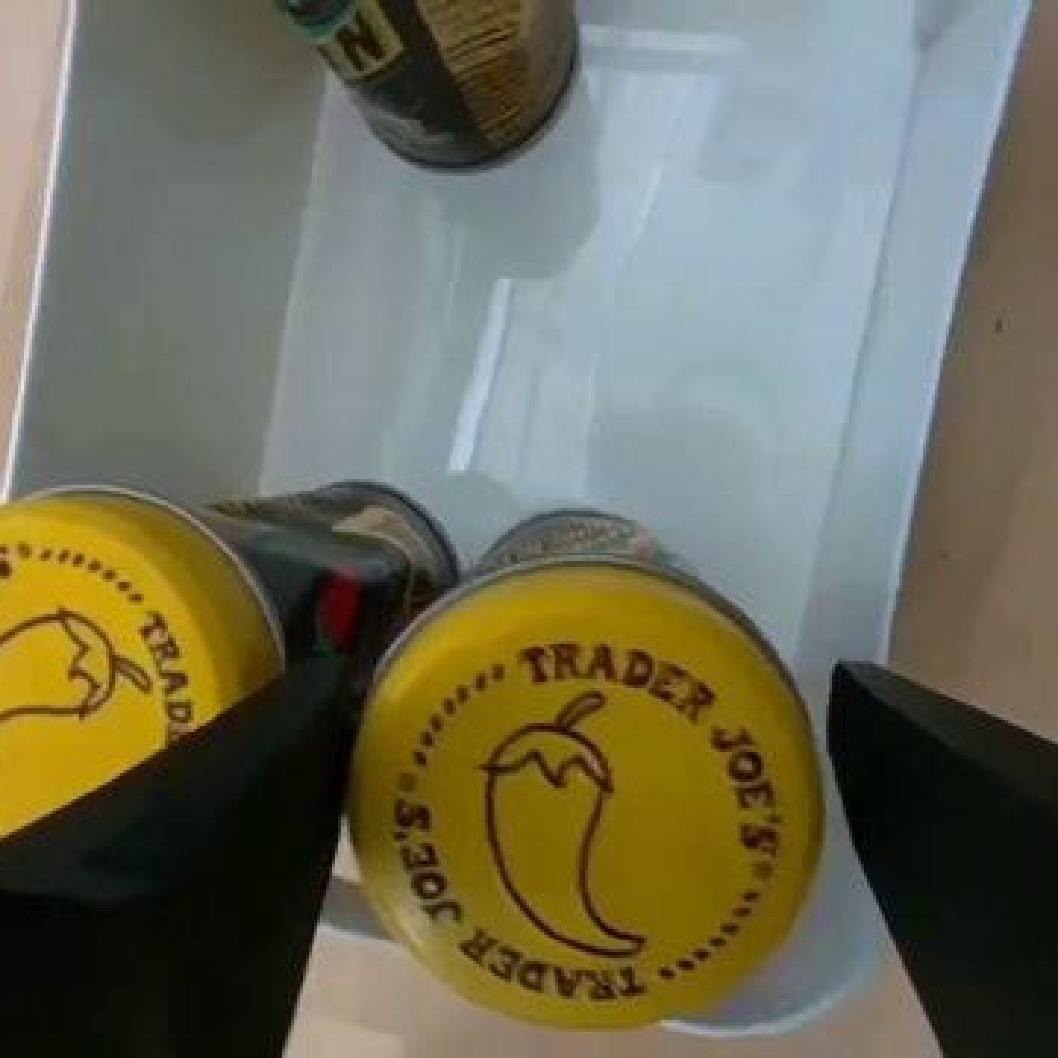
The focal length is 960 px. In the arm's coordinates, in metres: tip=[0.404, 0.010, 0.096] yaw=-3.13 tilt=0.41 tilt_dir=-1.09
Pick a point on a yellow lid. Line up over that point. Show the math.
Yellow lid: at (586, 812)
Going straight down, the gripper lands at: (569, 704)
Gap right in the image ≈ 0.004 m
Gap up in the image ≈ -0.007 m
Image right, in the arm's axes = (cos(yaw), sin(yaw)) = (cos(-3.13), sin(-3.13)) = (-1.000, -0.012)
Image up, in the arm's axes = (-sin(yaw), cos(yaw)) = (0.012, -1.000)
Move = gap right · image right + gap up · image up = 0.004 · (-1.000, -0.012) + (-0.007) · (0.012, -1.000) = (-0.004, 0.007) m
Goal = tip + move = (0.404, 0.010) + (-0.004, 0.007) = (0.400, 0.017) m
Distance to move = √((-0.004)² + 0.007²) = 0.008 m
Lined up before moving (within 0.02 m)? 0.008 < 0.02, so yes
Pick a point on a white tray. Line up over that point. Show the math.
White tray: at (621, 324)
Going straight down, the gripper lands at: (569, 704)
Gap right in the image ≈ 0.002 m
Gap up in the image ≈ 0.066 m
Image right, in the arm's axes = (cos(yaw), sin(yaw)) = (cos(-3.13), sin(-3.13)) = (-1.000, -0.012)
Image up, in the arm's axes = (-sin(yaw), cos(yaw)) = (0.012, -1.000)
Move = gap right · image right + gap up · image up = 0.002 · (-1.000, -0.012) + 0.066 · (0.012, -1.000) = (-0.001, -0.066) m
Goal = tip + move = (0.404, 0.010) + (-0.001, -0.066) = (0.403, -0.056) m
Distance to move = √((-0.001)² + (-0.066)²) = 0.066 m
Lined up before moving (within 0.02 m)? 0.066 ≥ 0.02, so no
